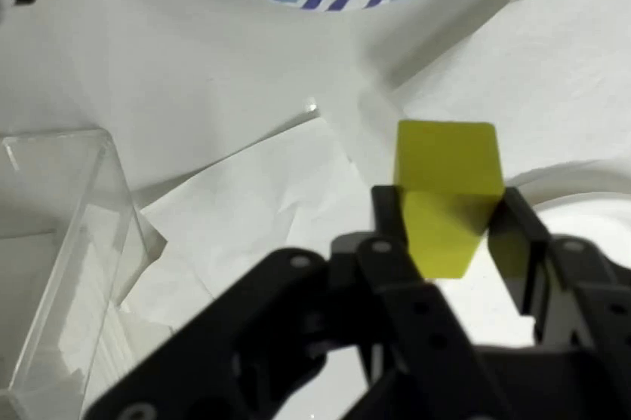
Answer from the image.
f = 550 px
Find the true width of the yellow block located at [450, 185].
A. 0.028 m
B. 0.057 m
A.

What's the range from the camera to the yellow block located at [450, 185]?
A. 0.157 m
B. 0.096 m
A.

